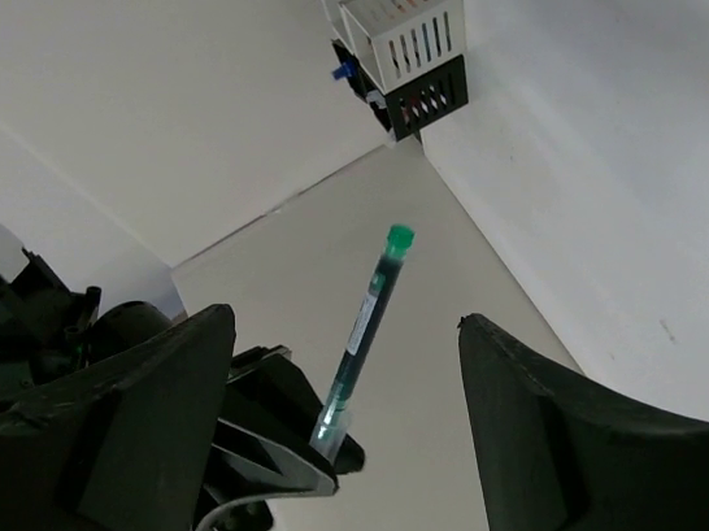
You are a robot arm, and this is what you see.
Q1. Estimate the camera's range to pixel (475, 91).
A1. 60.4 centimetres

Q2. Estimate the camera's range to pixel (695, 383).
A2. 46.5 centimetres

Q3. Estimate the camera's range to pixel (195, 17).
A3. 66.8 centimetres

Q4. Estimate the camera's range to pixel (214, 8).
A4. 67.0 centimetres

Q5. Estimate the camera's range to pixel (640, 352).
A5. 53.9 centimetres

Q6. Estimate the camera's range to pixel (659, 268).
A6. 42.7 centimetres

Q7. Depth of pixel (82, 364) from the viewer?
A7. 31.8 centimetres

